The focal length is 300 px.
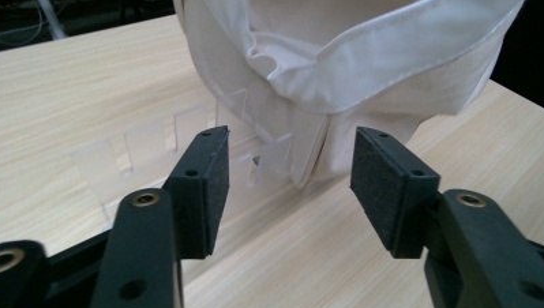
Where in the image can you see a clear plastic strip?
[147,147]

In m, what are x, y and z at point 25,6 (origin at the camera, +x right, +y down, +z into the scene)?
(-1.268, -0.760, 1.508)

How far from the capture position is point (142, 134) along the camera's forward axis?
0.220 meters

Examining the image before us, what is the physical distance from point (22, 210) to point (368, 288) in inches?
11.08

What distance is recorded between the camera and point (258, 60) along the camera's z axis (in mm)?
208

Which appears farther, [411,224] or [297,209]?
[297,209]

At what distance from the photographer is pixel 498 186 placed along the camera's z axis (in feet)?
1.006

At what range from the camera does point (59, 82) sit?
1.112 ft

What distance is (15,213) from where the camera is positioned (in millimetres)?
235

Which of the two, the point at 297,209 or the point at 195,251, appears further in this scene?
the point at 297,209

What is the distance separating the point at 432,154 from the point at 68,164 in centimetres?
36.8

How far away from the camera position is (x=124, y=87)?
34.4 cm

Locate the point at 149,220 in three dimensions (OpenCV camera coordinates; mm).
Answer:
(-28, 15, 67)

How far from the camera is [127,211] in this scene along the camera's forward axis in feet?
0.228

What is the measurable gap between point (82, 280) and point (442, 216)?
0.085 meters

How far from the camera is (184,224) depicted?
83 millimetres

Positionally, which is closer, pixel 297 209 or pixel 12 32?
pixel 297 209

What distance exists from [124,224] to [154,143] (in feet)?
0.585
